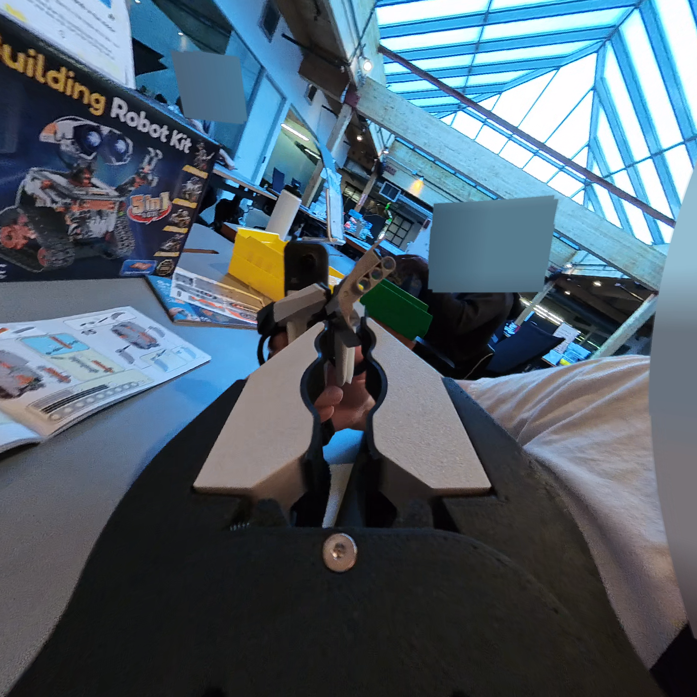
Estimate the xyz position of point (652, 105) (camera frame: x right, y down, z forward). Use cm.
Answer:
(470.6, -376.1, 453.2)

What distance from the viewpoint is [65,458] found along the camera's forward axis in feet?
0.663

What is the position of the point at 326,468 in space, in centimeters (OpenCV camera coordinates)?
(-2.4, 13.1, 31.9)

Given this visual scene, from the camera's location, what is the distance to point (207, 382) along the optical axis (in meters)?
0.335

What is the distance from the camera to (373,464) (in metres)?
0.076

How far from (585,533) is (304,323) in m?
0.244

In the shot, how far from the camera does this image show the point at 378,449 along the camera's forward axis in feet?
0.237

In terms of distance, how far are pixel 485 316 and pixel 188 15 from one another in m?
5.720

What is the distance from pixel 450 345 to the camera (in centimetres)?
118.4

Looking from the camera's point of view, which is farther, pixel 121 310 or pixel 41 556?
pixel 121 310

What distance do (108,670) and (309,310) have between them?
0.464ft

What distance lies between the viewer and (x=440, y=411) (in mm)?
83

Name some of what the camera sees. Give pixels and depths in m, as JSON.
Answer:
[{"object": "grey table", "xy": [94, 471], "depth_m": 0.204}]

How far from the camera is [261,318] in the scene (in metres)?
0.219

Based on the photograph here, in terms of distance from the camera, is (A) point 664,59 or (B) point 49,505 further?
(A) point 664,59

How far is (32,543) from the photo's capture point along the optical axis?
0.161m

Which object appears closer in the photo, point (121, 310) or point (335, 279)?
point (121, 310)

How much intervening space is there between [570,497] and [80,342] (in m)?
0.457
